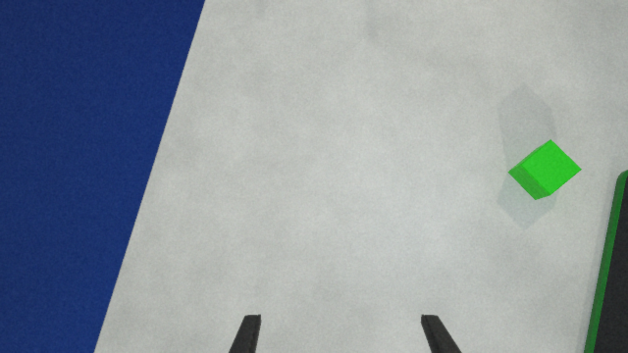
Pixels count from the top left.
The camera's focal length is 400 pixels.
**Does the cube sit on the left-hand side of the gripper in this picture? (yes/no)**
No

**Euclidean distance, fingertips → the spot at x=567, y=25? No need to be exact. Say it as you would aloud.**
Ten inches

**Estimate how far the spot at x=155, y=291 sits to the left or right of the gripper tips. No need to be exact. Say it as you would aloud.**
Five inches to the left

